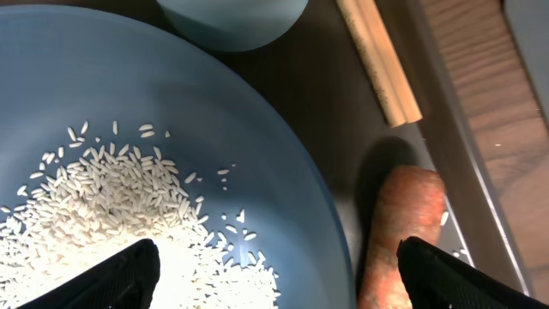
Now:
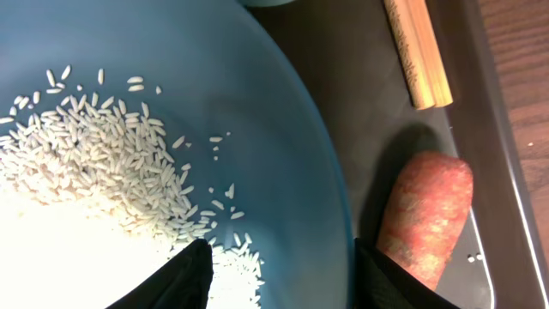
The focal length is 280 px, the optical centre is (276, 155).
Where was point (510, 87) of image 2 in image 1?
[473, 96]
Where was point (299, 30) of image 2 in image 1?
[278, 68]
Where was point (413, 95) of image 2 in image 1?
[386, 115]
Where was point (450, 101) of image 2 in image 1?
[420, 117]
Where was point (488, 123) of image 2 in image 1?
[454, 134]
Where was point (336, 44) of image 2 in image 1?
[312, 77]
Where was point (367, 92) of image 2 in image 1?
[345, 116]
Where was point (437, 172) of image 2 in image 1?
[411, 185]
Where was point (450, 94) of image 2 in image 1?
[419, 111]
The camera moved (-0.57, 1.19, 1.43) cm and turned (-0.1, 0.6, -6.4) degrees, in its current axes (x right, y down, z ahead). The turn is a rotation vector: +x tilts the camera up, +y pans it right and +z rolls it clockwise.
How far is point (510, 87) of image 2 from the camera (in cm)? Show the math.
Match in image 1: (473, 96)
Lens distortion: small
Without the rotation = (473, 96) rotated by (0.1, -0.6, 6.4) degrees = (474, 118)
Parallax in x = 474 - 510 = -36 px
Pixels from centre = 474 - 276 = 198 px
Depth = (focal length * move right - pixels from centre * move ahead) / parallax = (280 * (-0.57) - 198 * 1.43) / (-36) = (-159.6 - 283.14) / (-36) = -442.74 / (-36) = 12.3 cm
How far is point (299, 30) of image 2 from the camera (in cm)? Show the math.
Match in image 1: (278, 68)
Lens distortion: small
Without the rotation = (278, 68) rotated by (0.1, -0.6, 6.4) degrees = (285, 68)
Parallax in y = 68 - 30 = 38 px
Pixels from centre = 68 - 155 = -87 px
Depth = (focal length * move down - pixels from centre * move ahead) / parallax = (280 * 1.19 - (-87) * 1.43) / 38 = (333.2 - (-124.41)) / 38 = 457.61 / 38 = 12.0 cm
